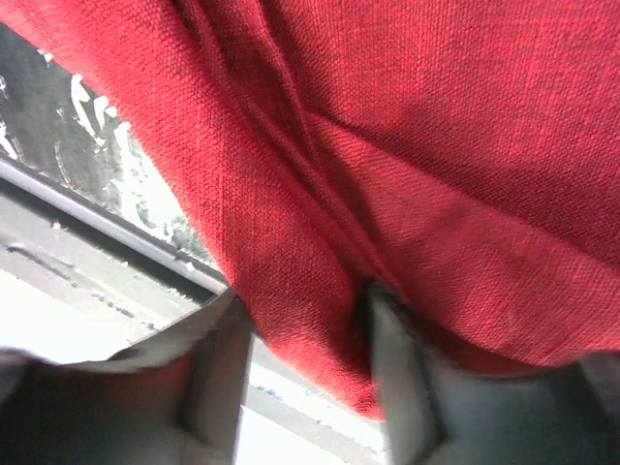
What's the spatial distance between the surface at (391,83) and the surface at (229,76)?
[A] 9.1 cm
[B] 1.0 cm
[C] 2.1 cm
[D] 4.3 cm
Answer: [D] 4.3 cm
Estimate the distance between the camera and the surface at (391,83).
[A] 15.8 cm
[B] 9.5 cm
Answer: [B] 9.5 cm
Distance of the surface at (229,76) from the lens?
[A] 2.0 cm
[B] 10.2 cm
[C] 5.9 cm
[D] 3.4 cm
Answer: [B] 10.2 cm
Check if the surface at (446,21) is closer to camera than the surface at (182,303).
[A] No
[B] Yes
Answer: [B] Yes
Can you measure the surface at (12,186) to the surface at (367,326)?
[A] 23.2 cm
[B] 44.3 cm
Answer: [A] 23.2 cm
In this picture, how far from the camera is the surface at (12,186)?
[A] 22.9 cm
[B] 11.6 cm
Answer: [A] 22.9 cm
